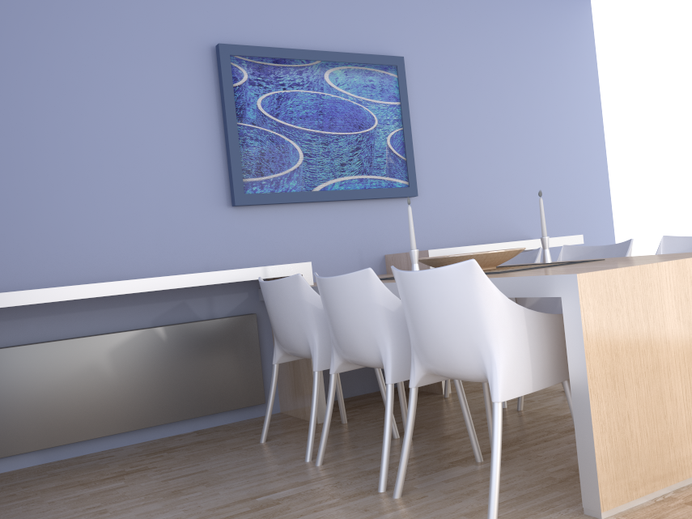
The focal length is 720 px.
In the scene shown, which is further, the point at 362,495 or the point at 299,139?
the point at 299,139

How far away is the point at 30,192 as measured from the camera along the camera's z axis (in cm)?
353

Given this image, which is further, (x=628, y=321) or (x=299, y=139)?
(x=299, y=139)

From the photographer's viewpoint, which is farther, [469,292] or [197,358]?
[197,358]

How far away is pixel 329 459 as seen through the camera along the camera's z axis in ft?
9.92

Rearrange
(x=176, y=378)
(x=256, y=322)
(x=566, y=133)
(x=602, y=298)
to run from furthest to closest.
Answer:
(x=566, y=133)
(x=256, y=322)
(x=176, y=378)
(x=602, y=298)

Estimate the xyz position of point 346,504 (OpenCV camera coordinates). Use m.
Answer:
(0.00, 0.83, 2.45)

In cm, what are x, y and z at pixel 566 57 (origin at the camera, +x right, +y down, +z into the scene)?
(169, -154, 547)

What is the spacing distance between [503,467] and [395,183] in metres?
2.26

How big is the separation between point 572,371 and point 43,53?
9.69 feet

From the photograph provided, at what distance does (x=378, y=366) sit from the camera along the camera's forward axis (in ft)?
8.93

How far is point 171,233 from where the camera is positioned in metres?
3.86

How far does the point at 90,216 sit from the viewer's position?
3660mm

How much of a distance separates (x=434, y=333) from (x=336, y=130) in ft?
7.65

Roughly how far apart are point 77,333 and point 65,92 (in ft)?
3.96

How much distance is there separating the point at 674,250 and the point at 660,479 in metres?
1.30

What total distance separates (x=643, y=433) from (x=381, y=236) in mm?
2541

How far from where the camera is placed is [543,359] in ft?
7.23

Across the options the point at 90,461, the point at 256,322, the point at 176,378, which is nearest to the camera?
the point at 90,461

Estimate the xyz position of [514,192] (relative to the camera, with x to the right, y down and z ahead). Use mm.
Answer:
(1207, -481, 5127)

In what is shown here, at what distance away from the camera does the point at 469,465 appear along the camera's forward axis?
2.74 meters

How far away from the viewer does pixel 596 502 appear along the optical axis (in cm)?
208

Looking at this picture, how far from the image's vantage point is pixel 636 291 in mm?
2203
